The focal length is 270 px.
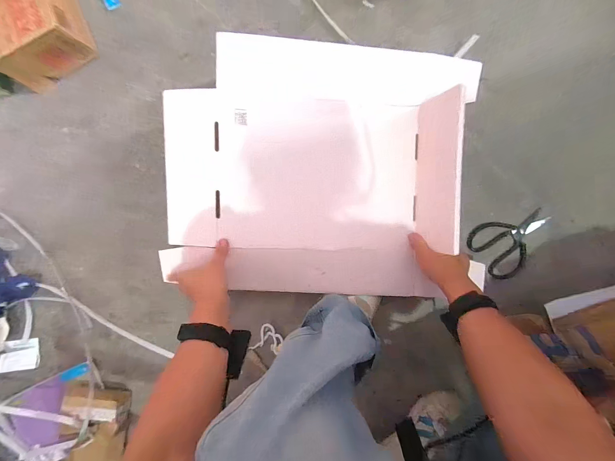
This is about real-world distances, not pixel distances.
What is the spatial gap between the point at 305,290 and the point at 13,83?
78.2 cm

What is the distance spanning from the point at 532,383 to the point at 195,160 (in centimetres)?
54.4

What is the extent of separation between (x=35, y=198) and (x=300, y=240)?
61.7cm

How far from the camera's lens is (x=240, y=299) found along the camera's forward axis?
0.59 m

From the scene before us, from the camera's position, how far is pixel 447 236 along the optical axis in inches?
17.66

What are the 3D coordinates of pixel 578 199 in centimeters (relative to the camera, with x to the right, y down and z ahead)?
(59.5, -6.8, 58.8)

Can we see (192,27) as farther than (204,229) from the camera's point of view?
Yes

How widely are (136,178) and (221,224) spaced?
28.5 cm

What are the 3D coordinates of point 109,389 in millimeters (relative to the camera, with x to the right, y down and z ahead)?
(-453, 363, 614)

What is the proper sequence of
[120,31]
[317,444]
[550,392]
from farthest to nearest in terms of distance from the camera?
[120,31] → [550,392] → [317,444]

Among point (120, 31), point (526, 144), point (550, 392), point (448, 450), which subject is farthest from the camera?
point (120, 31)

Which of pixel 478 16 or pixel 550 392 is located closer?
pixel 550 392

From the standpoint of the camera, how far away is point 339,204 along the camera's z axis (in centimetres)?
50.9

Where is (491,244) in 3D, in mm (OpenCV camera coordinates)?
(371, 28, 541)

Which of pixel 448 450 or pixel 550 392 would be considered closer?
pixel 550 392

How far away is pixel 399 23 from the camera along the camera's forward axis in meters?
0.54

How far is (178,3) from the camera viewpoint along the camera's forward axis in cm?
58.0

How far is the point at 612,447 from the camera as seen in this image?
0.718ft

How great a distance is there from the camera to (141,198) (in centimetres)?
61.9

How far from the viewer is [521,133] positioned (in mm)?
517

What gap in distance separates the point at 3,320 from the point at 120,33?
2.278ft

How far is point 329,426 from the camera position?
0.690 ft

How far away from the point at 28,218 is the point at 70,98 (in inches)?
11.47
